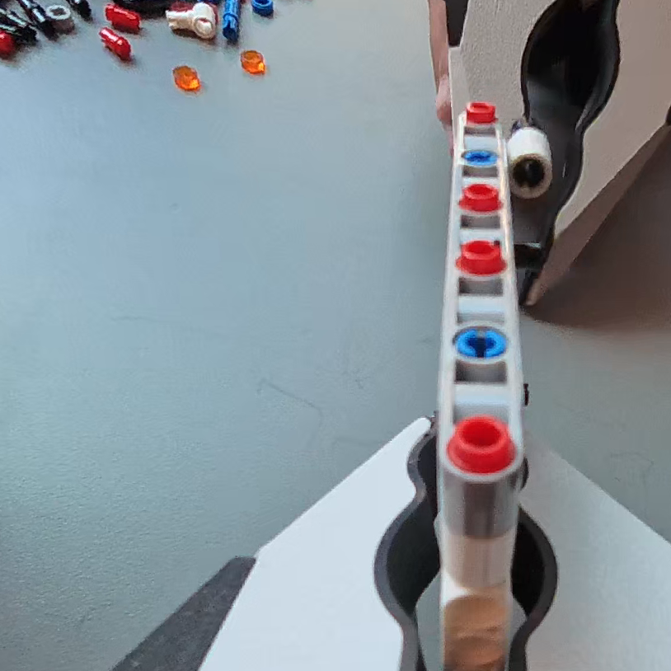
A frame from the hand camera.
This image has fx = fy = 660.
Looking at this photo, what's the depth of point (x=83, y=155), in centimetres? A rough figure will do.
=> 25cm
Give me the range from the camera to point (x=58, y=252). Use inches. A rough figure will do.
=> 9in
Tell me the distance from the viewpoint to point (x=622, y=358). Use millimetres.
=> 205mm
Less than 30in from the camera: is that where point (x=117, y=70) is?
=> yes
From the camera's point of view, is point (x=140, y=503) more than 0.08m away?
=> yes
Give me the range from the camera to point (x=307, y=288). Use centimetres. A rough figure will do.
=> 22cm
